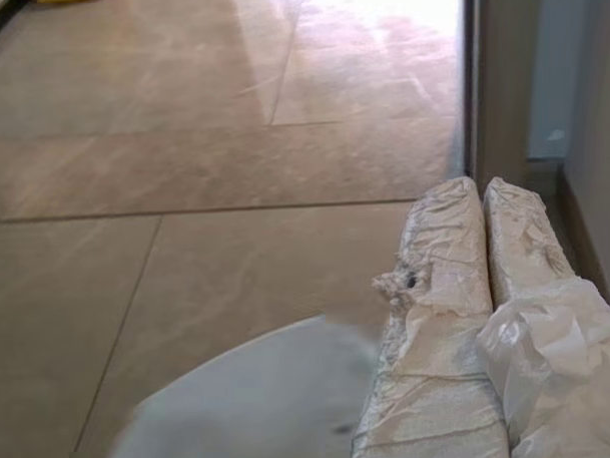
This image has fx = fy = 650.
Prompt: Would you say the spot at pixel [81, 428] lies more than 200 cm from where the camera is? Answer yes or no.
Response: No.

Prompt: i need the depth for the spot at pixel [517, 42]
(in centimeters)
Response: 88.9 cm.

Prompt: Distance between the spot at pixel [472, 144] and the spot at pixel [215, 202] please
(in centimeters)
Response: 46.1 cm.

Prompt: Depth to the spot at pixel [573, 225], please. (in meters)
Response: 0.945 m.

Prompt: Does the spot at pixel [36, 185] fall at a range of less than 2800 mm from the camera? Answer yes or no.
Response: Yes.

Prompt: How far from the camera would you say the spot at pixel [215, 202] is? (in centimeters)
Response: 119.4 cm.

